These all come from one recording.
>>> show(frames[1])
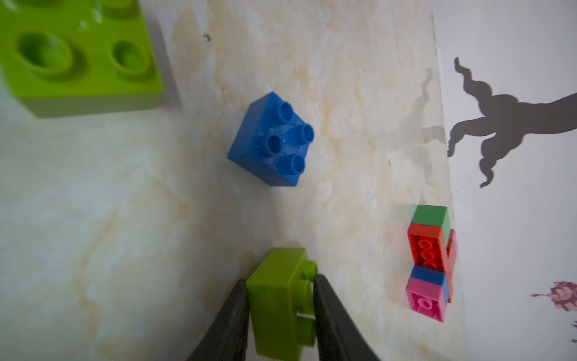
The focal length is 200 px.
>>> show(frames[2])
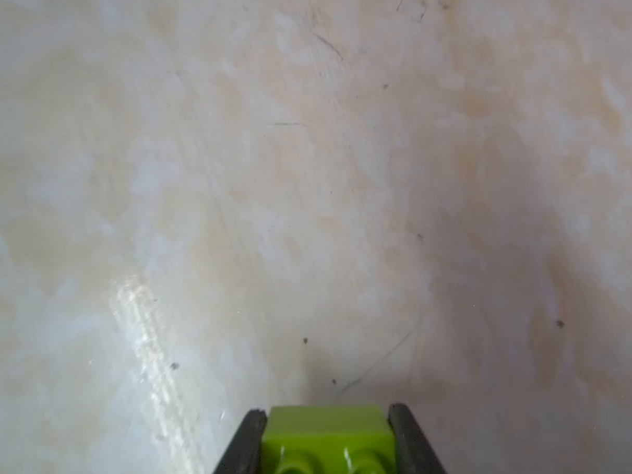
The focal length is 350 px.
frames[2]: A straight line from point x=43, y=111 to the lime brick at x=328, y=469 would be 15.6 cm long.
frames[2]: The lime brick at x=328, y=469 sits 7.9 cm from the camera.
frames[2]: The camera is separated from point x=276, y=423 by 8.8 cm.
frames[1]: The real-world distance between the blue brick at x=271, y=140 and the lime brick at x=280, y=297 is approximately 6.0 cm.
